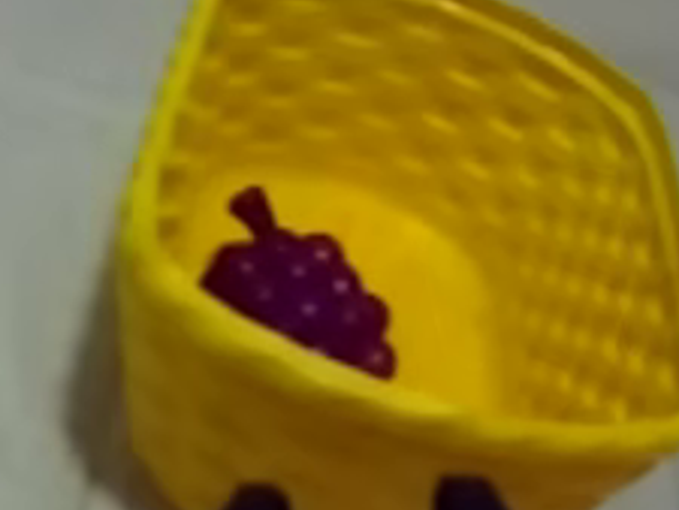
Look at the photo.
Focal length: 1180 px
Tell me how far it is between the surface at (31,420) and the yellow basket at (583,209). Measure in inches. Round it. 8 inches.
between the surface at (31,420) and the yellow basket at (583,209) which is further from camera The yellow basket at (583,209).
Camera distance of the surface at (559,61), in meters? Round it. 0.43 meters.
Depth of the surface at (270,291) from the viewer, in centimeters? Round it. 39 centimeters.
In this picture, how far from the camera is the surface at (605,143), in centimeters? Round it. 43 centimeters.
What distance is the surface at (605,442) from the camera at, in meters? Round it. 0.29 meters.
